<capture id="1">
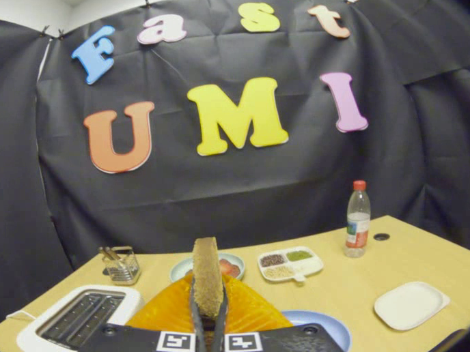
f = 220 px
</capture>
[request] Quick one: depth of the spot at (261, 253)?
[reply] roughly 63.3 cm
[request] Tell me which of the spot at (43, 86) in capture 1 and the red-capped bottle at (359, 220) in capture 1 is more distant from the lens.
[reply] the spot at (43, 86) in capture 1
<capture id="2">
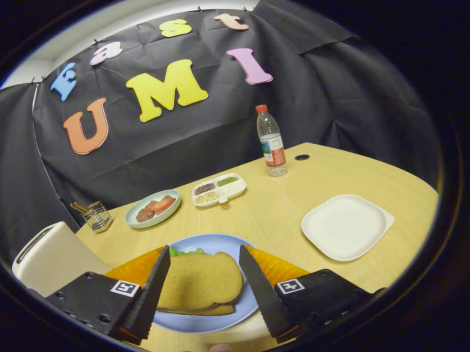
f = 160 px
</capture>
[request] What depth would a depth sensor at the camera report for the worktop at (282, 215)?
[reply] roughly 29.6 cm
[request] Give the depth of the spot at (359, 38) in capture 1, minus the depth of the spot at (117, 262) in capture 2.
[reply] 50.8 cm
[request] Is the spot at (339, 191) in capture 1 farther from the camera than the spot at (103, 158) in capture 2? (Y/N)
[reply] Y
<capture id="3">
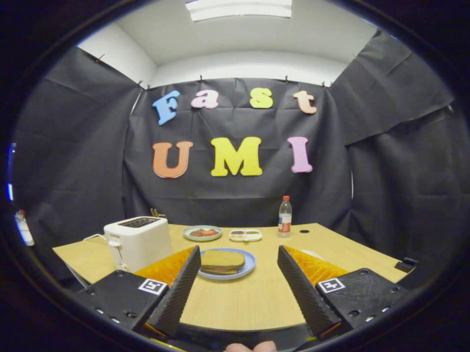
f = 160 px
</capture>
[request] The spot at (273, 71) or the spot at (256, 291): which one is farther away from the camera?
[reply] the spot at (273, 71)
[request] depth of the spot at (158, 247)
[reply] roughly 37.6 cm
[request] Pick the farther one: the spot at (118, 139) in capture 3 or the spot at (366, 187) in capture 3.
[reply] the spot at (118, 139) in capture 3
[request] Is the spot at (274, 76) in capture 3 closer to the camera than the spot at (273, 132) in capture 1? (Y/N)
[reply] N
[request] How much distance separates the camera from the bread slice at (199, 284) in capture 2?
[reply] roughly 13.9 cm
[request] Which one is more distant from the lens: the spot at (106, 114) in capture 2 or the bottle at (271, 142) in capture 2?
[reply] the spot at (106, 114) in capture 2
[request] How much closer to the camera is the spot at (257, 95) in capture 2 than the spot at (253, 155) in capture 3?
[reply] 39.6 cm
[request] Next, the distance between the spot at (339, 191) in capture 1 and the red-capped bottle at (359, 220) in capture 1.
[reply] roughly 37.7 cm
